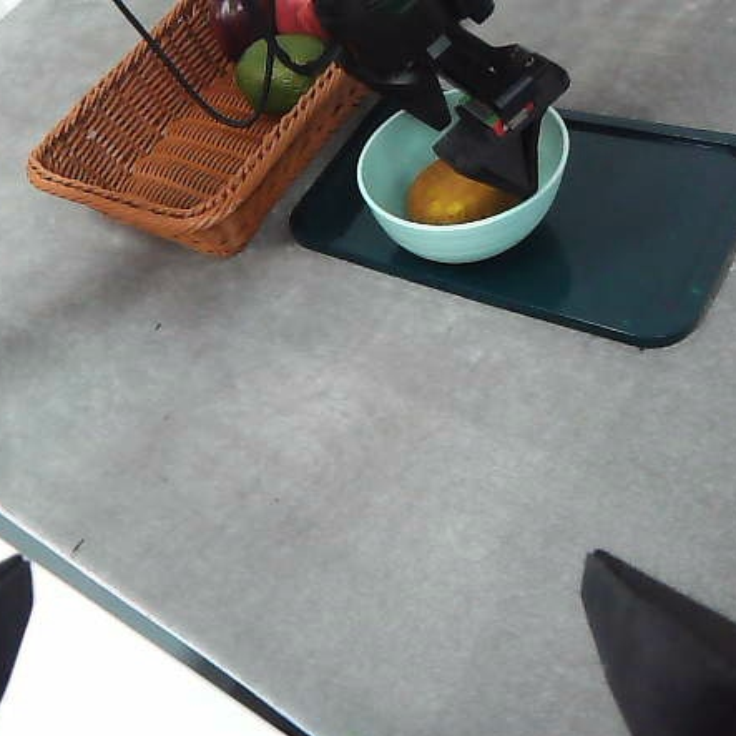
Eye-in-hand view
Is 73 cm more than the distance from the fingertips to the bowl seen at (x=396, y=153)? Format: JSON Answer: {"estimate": true}
